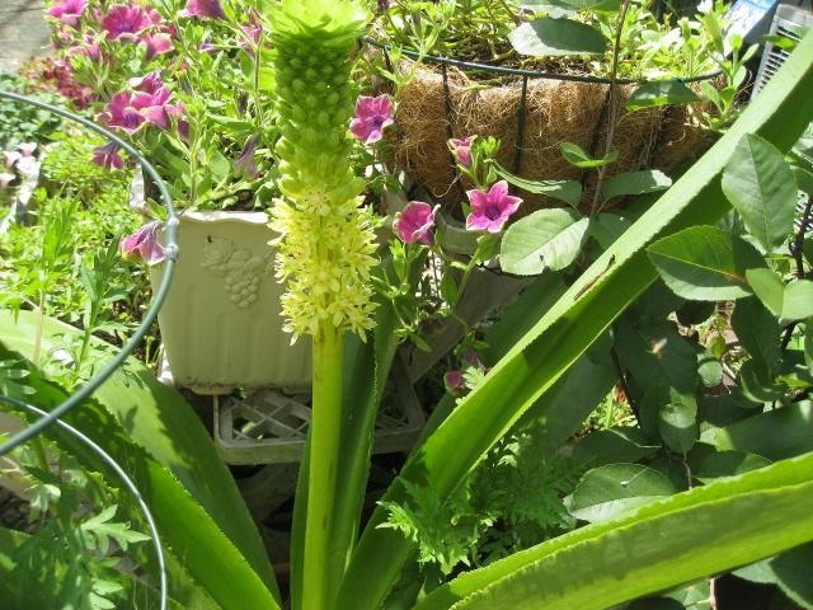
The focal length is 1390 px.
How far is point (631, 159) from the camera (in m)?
1.32
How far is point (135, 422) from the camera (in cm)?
132.8
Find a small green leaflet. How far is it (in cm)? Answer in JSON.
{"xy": [557, 38], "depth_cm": 122.3}
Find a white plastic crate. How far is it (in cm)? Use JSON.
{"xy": [291, 421], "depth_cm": 153.5}
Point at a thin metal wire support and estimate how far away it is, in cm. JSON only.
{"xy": [520, 70], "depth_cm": 123.6}
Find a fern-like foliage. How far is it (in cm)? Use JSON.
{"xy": [488, 508], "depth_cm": 125.1}
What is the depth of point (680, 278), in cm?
107.6
